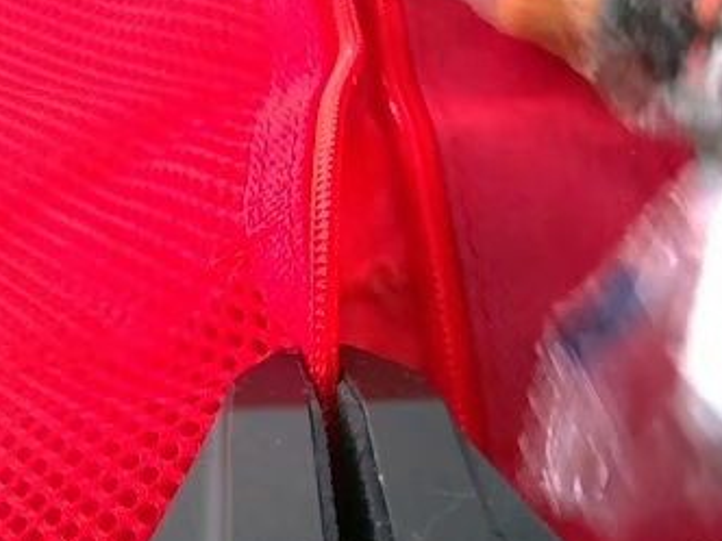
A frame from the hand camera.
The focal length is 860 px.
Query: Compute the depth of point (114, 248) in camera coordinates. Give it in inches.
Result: 5.5 inches
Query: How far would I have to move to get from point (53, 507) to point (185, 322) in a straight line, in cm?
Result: 3.3 centimeters
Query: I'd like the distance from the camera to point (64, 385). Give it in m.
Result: 0.129 meters
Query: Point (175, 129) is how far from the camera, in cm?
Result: 15.0 centimeters
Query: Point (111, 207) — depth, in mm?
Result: 146 millimeters
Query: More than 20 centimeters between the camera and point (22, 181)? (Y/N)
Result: N
